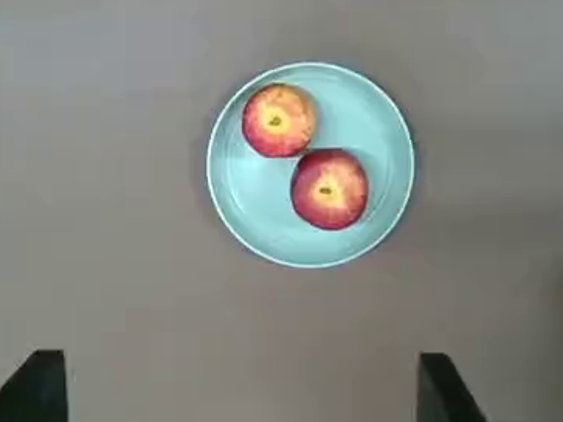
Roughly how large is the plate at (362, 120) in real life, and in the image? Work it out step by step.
Actual size: about 19.9 cm
Edges: (207, 165), (413, 165)
Size in pixels = 413 - 207 = 206 px
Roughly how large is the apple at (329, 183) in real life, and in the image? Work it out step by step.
Actual size: about 7.1 cm
Edges: (329, 149), (329, 228)
Size in pixels = 228 - 149 = 79 px
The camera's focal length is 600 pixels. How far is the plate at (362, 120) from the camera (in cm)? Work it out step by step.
Distance = focal length * actual size / size in pixels = 600 * 19.9 / 206 = 58.0 cm
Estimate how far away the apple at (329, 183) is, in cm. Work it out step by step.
Distance = focal length * actual size / size in pixels = 600 * 7.1 / 79 = 53.9 cm
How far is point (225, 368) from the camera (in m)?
0.636
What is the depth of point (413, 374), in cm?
62.9
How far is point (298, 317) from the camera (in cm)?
62.5
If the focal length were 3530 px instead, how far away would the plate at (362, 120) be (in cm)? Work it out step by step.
Distance = focal length * actual size / size in pixels = 3530 * 19.9 / 206 = 341.0 cm
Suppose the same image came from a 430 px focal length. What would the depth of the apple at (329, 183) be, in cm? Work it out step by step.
Distance = focal length * actual size / size in pixels = 430 * 7.1 / 79 = 38.6 cm
